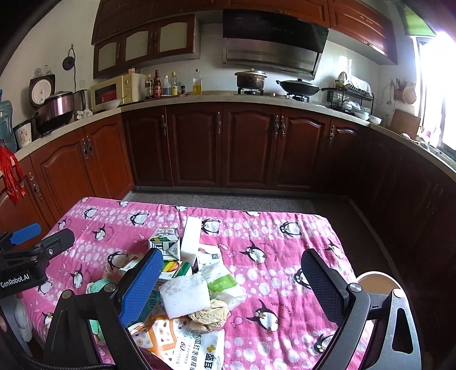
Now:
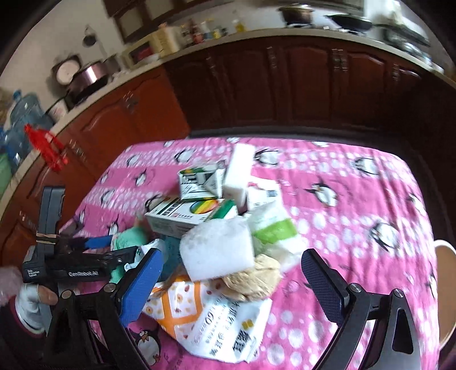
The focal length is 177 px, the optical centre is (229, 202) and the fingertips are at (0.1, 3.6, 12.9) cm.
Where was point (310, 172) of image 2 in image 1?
[244, 238]
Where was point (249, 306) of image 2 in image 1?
[209, 335]
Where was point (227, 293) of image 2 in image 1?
[193, 326]
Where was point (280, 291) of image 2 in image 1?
[229, 325]
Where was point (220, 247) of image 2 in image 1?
[189, 293]
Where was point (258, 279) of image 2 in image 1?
[214, 314]
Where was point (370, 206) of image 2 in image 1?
[293, 260]
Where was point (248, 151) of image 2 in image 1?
[197, 224]
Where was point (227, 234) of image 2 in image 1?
[193, 285]
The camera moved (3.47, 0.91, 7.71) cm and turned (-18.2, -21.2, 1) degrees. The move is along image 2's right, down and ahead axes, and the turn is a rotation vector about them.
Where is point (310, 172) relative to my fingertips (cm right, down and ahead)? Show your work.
Same point in image 1: (244, 238)
Lens distortion: small
Corrected for the turn = (244, 238) rotated by (18.2, 21.2, -1) degrees = (316, 180)
Shift in y = 180 - 172 = 8 px, too small to triangulate
Depth ≈ 26.5 cm
Right of the camera ≈ 13.2 cm
Down from the camera ≈ -4.8 cm
From the fingertips = (right, down, depth) - fingertips = (13.2, -4.8, 26.5) - (0.1, 3.6, 12.9) = (13.1, -8.4, 13.6) cm
Between the fingers? no
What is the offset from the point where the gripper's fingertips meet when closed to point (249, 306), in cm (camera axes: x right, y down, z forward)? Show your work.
Same point in image 1: (209, 335)
Lens distortion: too large to triangulate
Depth ≈ 15.5 cm
Right of the camera ≈ 2.0 cm
Down from the camera ≈ 10.6 cm
From the fingertips = (right, down, depth) - fingertips = (2.0, 10.6, 15.5) - (0.1, 3.6, 12.9) = (1.9, 7.0, 2.6) cm
Between the fingers? no
